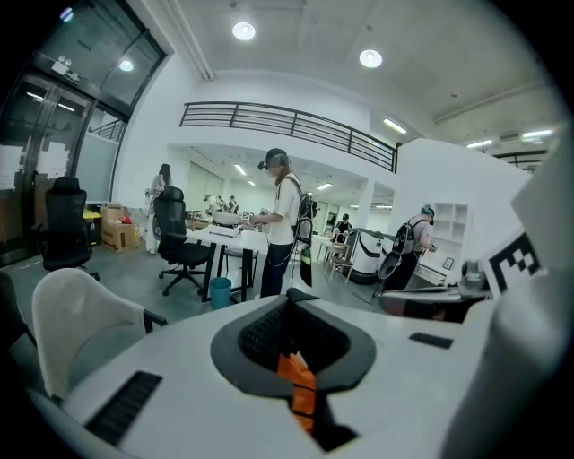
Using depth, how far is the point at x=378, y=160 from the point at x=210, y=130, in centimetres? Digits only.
436.5
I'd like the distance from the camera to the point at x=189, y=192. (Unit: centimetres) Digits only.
414.7
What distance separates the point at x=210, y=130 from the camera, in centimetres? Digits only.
258.7
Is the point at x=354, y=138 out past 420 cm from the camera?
no
